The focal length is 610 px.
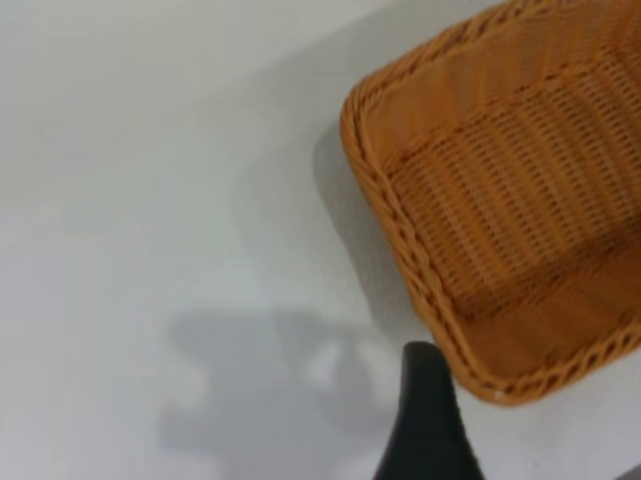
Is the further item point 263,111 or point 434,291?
point 263,111

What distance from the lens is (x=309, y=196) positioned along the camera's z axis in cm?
42.0

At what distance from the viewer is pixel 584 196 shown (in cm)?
42.6

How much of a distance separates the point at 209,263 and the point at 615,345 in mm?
248

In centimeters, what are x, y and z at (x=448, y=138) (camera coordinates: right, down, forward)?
(8.4, -7.5, 42.5)

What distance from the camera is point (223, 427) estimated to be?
1.284 feet

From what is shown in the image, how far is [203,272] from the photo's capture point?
15.92 inches

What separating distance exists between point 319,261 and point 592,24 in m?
0.238

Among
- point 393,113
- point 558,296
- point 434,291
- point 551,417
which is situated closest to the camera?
point 551,417

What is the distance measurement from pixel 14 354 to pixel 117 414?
74 millimetres

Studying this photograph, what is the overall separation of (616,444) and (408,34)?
0.398 metres

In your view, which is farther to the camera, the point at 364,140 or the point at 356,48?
the point at 356,48

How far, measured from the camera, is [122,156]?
0.409 m

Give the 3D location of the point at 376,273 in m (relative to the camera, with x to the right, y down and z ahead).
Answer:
(0.033, 0.018, 0.418)

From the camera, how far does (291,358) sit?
40.3 cm

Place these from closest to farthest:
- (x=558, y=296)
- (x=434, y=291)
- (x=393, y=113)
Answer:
(x=434, y=291) < (x=393, y=113) < (x=558, y=296)

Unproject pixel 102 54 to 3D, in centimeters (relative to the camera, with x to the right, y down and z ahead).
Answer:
(-15.1, -13.0, 41.8)

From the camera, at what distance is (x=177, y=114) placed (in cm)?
41.8

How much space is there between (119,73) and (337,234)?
7.18 inches

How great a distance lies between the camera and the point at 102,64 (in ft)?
1.367

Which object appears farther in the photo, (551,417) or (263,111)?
(263,111)

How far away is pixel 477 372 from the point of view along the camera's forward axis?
32.2 cm

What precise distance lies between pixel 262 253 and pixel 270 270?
0.042 ft
